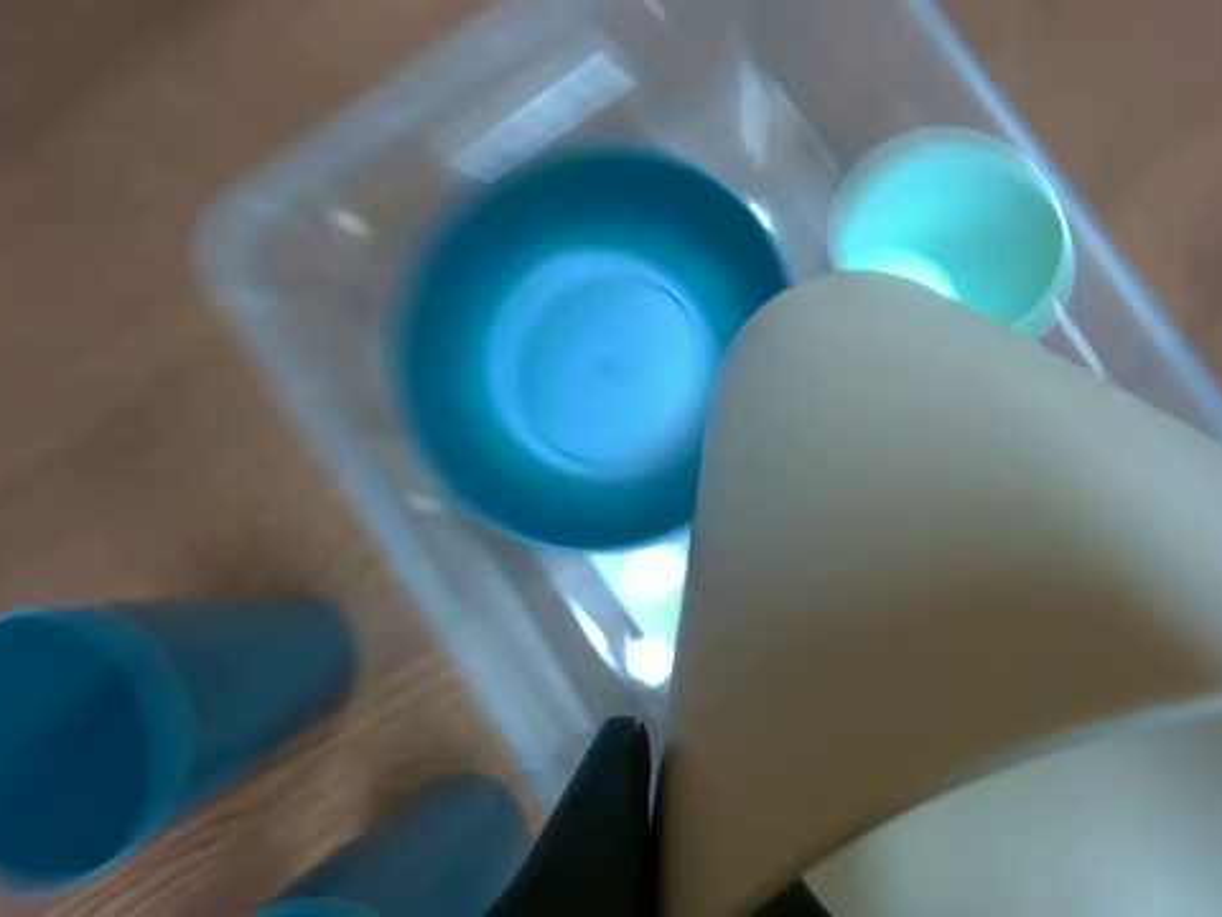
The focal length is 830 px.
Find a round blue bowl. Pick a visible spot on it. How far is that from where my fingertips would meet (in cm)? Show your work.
Where the fingertips would meet: at (661, 754), depth ≈ 9.5 cm
Round blue bowl: at (589, 345), depth ≈ 40.4 cm
Ahead = object depth - fingertip depth = 40.4 - 9.5 = 30.9 cm
Right of the fingertips ≈ -3.8 cm
Down from the fingertips ≈ -9.0 cm
Total distance = √(ahead² + right² + down²) = √(30.9² + (-3.8)² + (-9.0)²) = 32.4 cm
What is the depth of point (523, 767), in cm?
42.5
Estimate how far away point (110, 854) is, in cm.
27.6
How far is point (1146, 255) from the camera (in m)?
0.43
